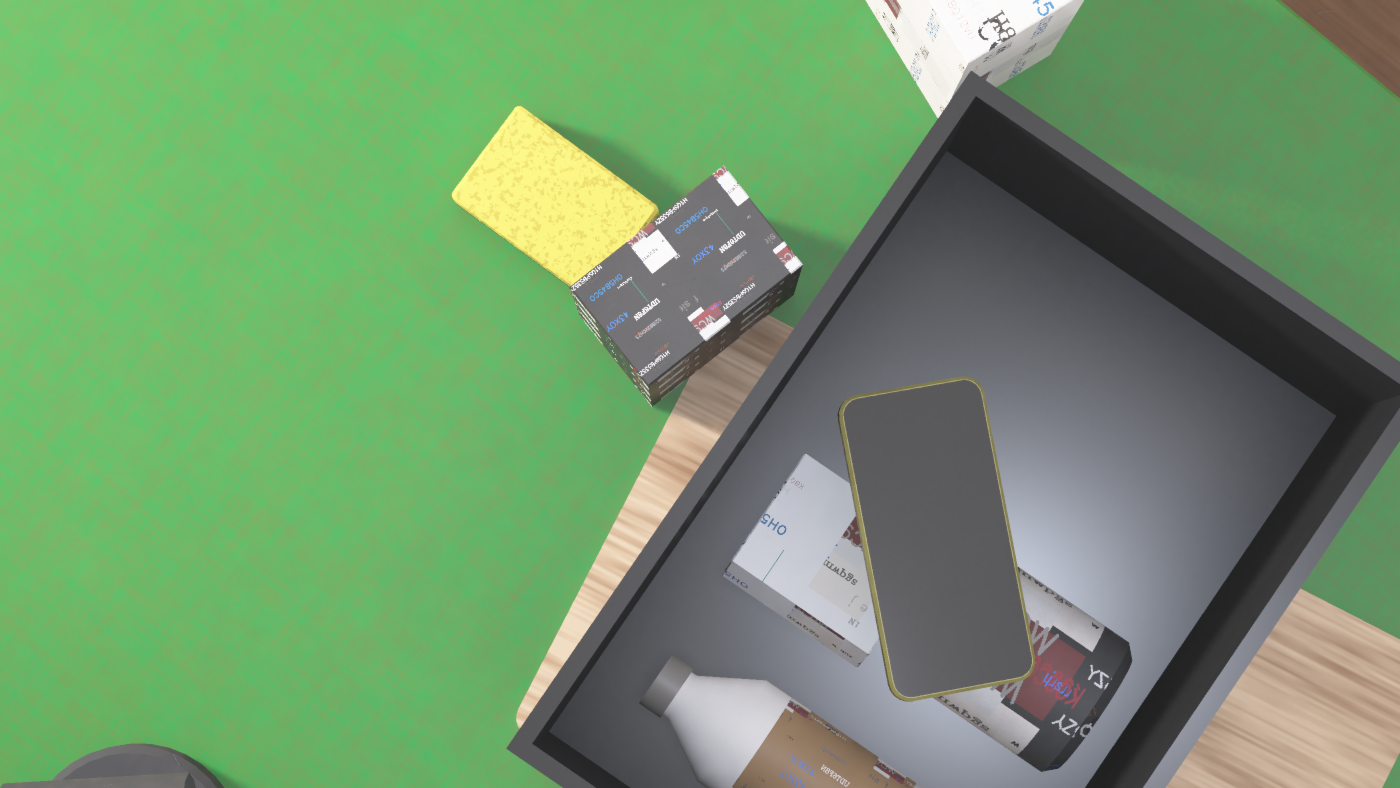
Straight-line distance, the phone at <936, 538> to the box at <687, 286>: 0.19 meters.
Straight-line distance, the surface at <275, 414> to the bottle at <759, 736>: 0.30 meters.
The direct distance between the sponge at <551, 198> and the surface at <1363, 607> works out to 0.47 meters.
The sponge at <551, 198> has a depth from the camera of 2.06 meters.
